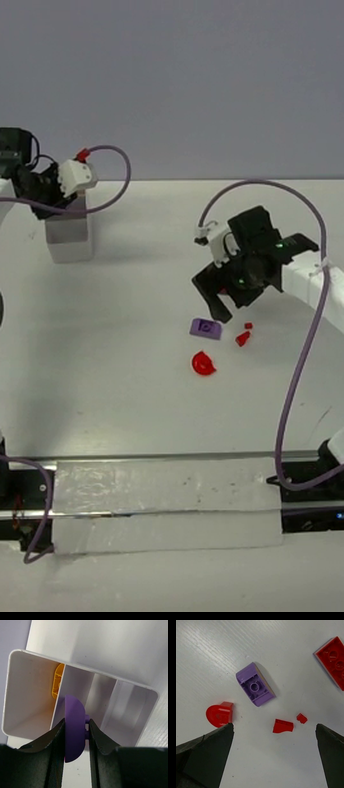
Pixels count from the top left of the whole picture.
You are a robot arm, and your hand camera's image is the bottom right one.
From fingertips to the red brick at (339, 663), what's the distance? 12.1 cm
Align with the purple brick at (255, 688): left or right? left
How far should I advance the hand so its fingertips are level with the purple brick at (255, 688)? 8.0 cm
